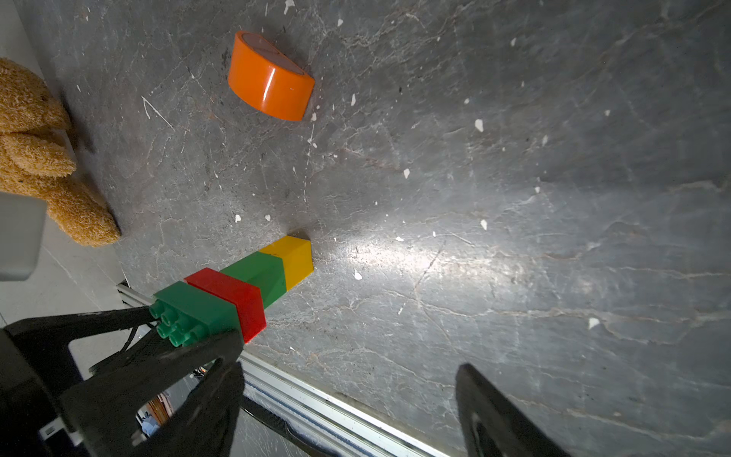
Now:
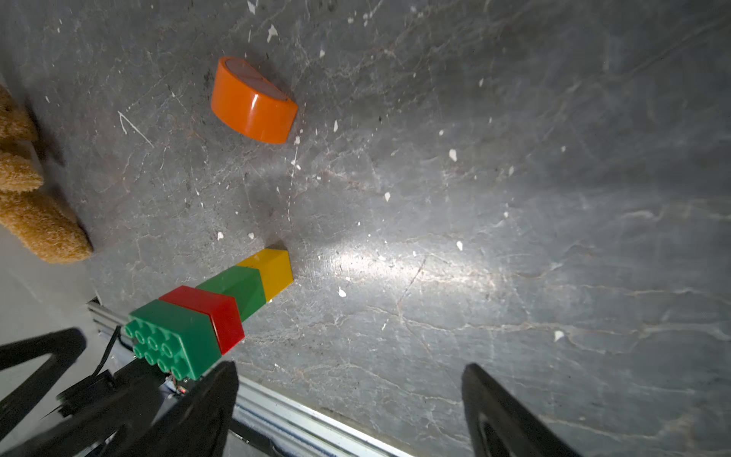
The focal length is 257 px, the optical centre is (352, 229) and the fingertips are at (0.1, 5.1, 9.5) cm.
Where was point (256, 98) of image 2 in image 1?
[273, 72]
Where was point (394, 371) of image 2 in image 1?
[410, 357]
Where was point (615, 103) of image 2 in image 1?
[674, 56]
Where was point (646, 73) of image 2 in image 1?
[715, 17]
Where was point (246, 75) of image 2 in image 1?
[262, 49]
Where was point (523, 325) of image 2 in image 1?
[553, 311]
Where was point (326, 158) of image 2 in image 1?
[343, 135]
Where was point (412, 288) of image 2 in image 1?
[432, 270]
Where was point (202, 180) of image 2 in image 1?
[220, 163]
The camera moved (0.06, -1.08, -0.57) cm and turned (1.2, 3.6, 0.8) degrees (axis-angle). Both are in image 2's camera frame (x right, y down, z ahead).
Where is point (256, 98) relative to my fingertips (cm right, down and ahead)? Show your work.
In image 1: (273, 72)
Lens distortion: small
Without the rotation = (273, 72) rotated by (-1.2, -3.6, -0.8) degrees = (254, 77)
Parallax in y = 77 − 98 = -21 px
Pixels from centre = 77 − 229 = -152 px
Depth = (focal length × move down − pixels from centre × move ahead) / parallax = (257 × (-1.08) − (-152) × (-0.57)) / (-21) = (-277.56 − 86.64) / (-21) = -364.2 / (-21) = 17.3 cm
Right of the camera ≈ -6.5 cm
Down from the camera ≈ -8.3 cm
Offset = (right, down, depth) − fingertips = (-6.5, -8.3, 17.3) − (0.1, 5.1, 9.5) = (-6.6, -13.4, 7.8) cm
Between the fingers? no
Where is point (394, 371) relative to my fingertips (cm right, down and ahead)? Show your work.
In image 1: (410, 357)
Lens distortion: small, but non-square pixels can throw off triangulation
Depth ≈ 23.6 cm
Right of the camera ≈ 3.9 cm
Down from the camera ≈ 12.2 cm
Offset = (right, down, depth) − fingertips = (3.9, 12.2, 23.6) − (0.1, 5.1, 9.5) = (3.8, 7.1, 14.1) cm
Between the fingers? no
